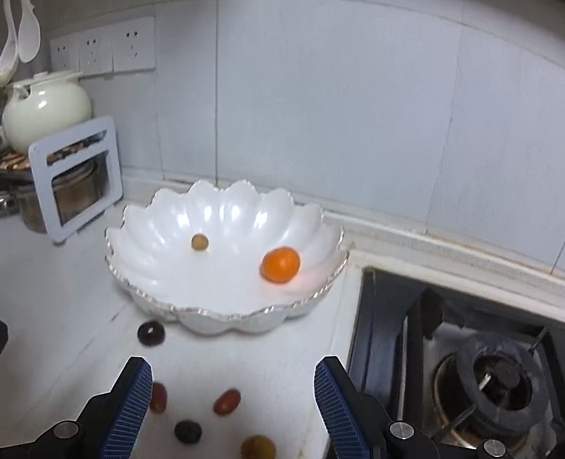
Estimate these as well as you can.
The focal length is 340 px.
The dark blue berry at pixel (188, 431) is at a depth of 23 cm.
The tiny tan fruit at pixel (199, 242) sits 45 cm from the camera.
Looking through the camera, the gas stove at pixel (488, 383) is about 26 cm away.
